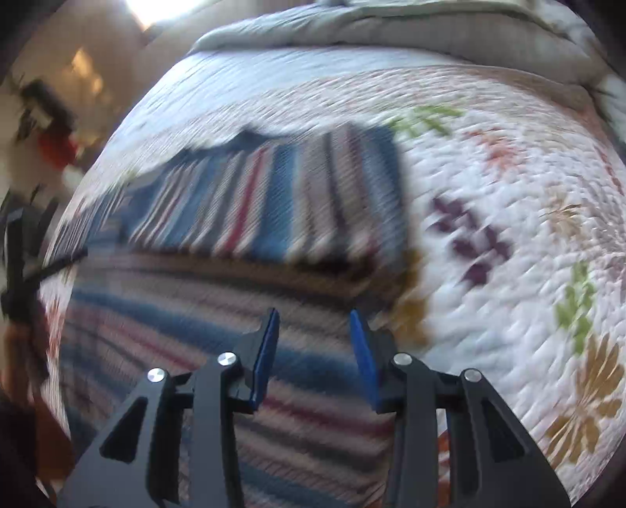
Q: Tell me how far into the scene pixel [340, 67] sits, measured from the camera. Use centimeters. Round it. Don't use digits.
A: thirty-nine centimetres
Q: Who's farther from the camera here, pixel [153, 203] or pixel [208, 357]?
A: pixel [153, 203]
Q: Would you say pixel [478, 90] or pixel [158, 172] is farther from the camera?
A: pixel [158, 172]
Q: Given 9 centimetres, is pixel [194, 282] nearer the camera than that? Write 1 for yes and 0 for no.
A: 0
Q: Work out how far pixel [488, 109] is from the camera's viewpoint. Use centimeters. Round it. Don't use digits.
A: twenty-three centimetres
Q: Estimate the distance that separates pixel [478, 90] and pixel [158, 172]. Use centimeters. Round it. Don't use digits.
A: fifty-five centimetres
